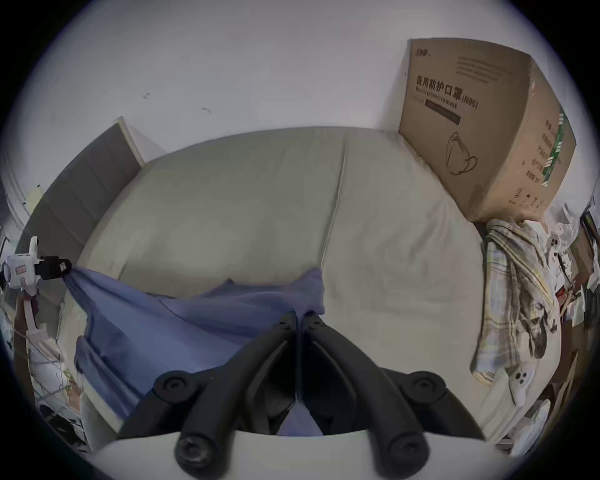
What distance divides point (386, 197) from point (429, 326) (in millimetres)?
296

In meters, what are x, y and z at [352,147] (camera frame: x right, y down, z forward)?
(0.181, -0.320, 0.546)

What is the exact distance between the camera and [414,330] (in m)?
0.215

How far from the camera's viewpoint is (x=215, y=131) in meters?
0.717

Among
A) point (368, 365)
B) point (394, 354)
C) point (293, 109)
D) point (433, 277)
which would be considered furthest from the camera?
point (293, 109)

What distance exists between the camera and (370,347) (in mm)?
210

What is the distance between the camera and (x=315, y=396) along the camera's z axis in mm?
74

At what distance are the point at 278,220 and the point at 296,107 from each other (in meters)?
0.618

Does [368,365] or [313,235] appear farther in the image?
[313,235]

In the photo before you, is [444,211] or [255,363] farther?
[444,211]

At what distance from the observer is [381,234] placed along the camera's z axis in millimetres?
323

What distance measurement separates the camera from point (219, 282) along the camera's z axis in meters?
0.286

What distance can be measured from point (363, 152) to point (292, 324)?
1.953 feet

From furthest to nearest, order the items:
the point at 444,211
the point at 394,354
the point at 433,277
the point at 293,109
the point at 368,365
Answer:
1. the point at 293,109
2. the point at 444,211
3. the point at 433,277
4. the point at 394,354
5. the point at 368,365

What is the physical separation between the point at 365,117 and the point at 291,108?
343 mm

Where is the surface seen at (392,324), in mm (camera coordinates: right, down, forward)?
(140, 127, 226)

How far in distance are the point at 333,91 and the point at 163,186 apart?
0.792 metres

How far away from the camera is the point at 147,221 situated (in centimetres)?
41.1

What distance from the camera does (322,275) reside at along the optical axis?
11.17 inches

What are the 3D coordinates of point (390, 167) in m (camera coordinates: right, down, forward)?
(0.274, -0.219, 0.464)

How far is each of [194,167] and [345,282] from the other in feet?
2.171

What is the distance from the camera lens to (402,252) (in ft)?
0.972

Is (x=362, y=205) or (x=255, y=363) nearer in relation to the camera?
(x=255, y=363)
